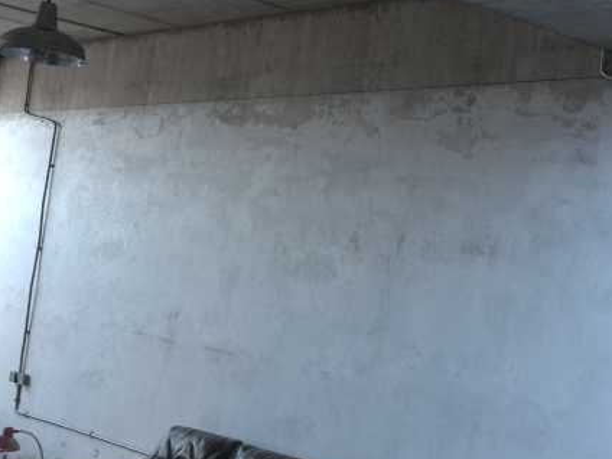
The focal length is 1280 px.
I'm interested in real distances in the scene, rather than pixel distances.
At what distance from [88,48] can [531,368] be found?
5.59 metres

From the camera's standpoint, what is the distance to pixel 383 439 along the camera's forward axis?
295 inches

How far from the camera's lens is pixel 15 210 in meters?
11.5

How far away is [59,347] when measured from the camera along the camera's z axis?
10539 millimetres

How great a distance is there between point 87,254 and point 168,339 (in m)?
1.41

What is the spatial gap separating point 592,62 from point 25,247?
613 cm

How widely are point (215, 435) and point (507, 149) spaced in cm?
277

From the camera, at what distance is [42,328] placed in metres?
10.8

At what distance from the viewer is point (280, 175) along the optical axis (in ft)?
28.1

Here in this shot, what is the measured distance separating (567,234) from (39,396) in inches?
219

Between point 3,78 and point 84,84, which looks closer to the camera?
point 84,84

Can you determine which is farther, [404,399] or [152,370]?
[152,370]

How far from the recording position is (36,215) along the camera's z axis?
1114 centimetres

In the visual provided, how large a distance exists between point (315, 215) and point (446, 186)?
1179 millimetres

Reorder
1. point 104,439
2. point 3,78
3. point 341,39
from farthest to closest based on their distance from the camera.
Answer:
point 3,78, point 104,439, point 341,39

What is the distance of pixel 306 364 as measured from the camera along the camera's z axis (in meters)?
8.11

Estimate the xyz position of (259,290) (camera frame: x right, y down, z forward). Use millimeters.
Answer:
(-304, 405, 8594)

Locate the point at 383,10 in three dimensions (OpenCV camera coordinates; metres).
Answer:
(0.48, -1.37, 7.95)

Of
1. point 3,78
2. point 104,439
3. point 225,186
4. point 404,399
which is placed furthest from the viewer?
point 3,78

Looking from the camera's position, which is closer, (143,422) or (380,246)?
(380,246)

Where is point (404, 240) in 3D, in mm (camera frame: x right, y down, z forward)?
(585, 64, 7547)

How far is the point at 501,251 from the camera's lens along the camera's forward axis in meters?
6.94

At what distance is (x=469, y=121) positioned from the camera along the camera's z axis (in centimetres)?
725
